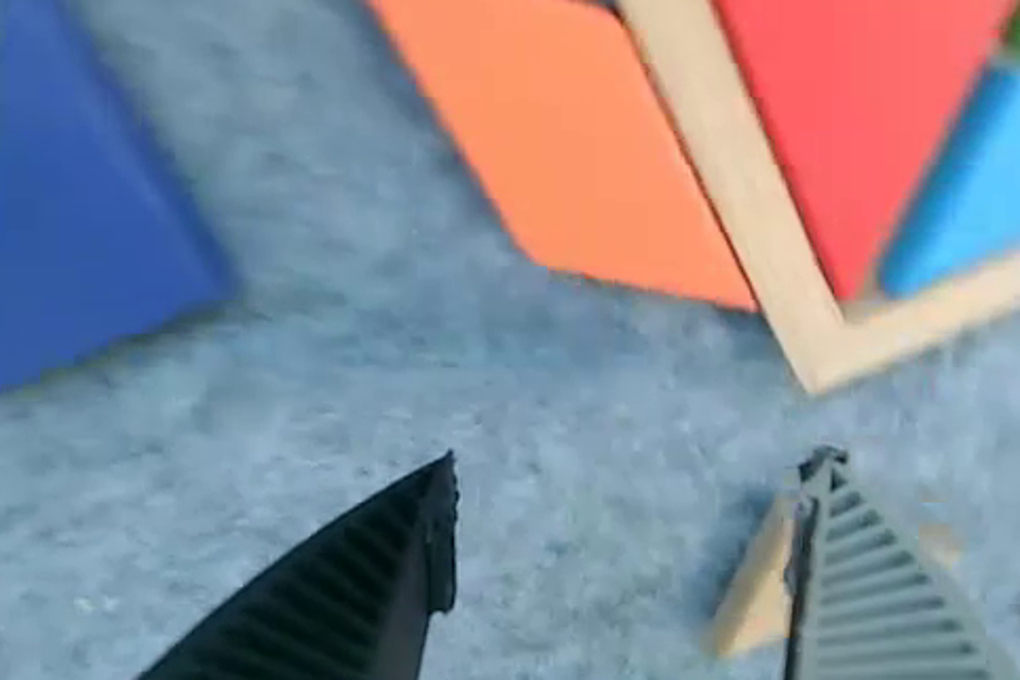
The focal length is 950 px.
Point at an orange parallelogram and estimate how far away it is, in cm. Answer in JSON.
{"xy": [535, 79], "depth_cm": 11.7}
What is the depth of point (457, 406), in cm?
15.0
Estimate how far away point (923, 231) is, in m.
0.130
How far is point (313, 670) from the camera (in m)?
0.090
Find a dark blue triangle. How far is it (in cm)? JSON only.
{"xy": [93, 250], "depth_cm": 12.4}
